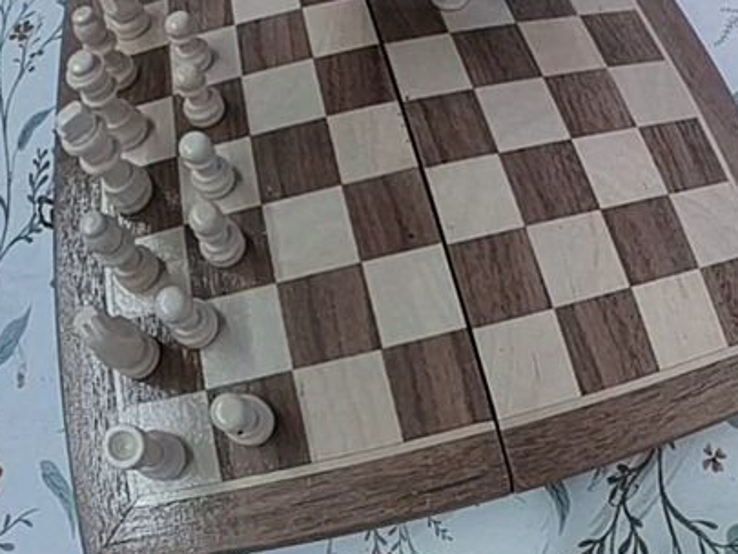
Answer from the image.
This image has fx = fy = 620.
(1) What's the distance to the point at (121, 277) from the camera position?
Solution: 20.1 centimeters, roughly.
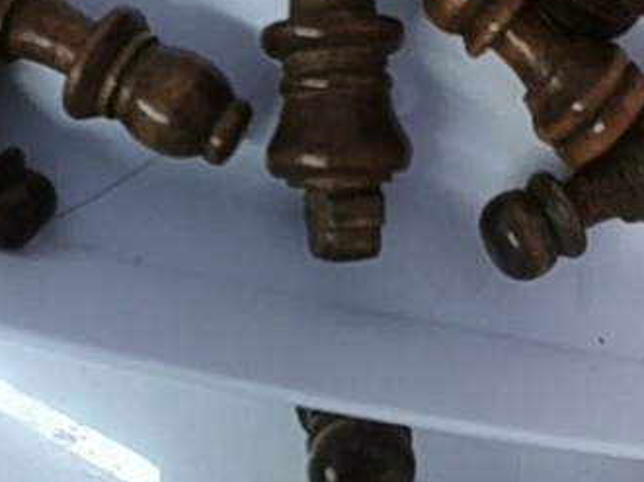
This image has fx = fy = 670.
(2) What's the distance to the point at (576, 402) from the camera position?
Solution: 6.5 centimeters, roughly.
